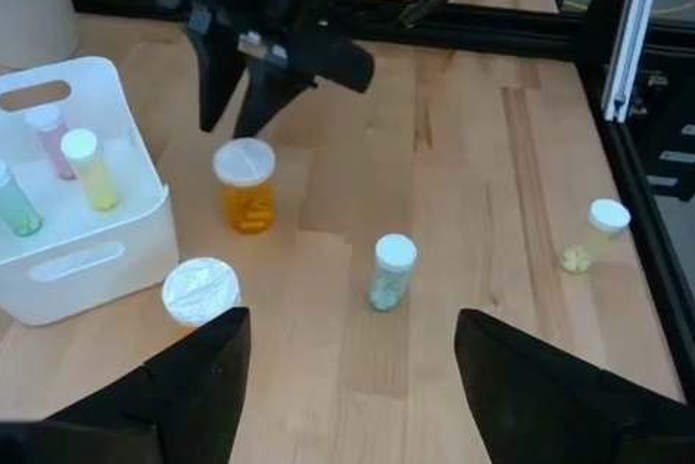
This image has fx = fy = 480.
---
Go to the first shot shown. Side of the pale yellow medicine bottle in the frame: right.
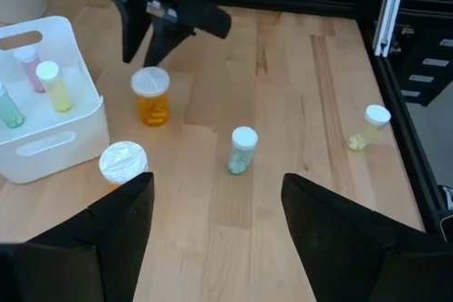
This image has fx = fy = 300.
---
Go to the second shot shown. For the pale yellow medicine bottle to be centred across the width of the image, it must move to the left.
